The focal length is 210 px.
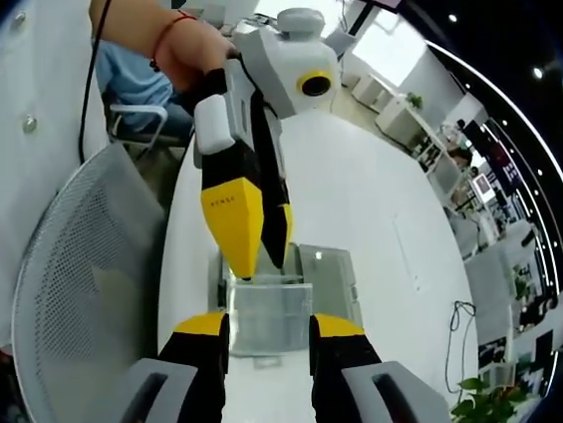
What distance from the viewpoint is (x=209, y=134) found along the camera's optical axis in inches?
4.13

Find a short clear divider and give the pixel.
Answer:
(269, 316)

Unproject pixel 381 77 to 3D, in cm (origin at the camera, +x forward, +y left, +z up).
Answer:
(394.4, -244.4, 325.6)

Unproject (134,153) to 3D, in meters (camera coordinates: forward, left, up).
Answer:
(1.094, 0.950, 0.395)

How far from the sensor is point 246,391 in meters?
0.206

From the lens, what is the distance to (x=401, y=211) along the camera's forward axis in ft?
2.050

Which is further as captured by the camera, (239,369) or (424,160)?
(424,160)

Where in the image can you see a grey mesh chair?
[91,296]

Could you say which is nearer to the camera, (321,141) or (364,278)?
(364,278)

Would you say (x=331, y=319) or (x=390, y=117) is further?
(x=390, y=117)

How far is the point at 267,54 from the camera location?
4.30 inches

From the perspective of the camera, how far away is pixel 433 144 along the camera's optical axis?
2.909 m

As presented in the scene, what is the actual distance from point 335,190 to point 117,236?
468 mm

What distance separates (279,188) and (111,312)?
0.231 metres

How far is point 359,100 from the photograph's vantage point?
3.998 meters

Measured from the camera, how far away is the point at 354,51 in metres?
3.596

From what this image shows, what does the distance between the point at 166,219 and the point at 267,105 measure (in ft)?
0.801

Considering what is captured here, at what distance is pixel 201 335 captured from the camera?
0.074 metres

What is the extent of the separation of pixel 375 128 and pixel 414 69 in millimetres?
2705
